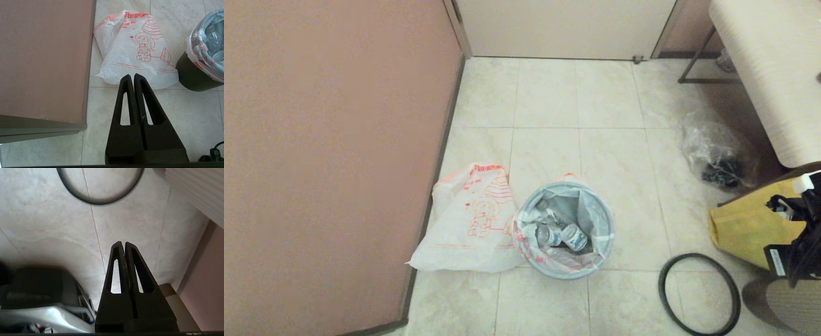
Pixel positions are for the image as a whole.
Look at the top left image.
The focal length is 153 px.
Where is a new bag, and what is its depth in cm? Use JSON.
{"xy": [134, 58], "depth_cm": 60.6}
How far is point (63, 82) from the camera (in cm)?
39.8
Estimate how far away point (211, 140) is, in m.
0.657
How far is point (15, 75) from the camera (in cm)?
21.7
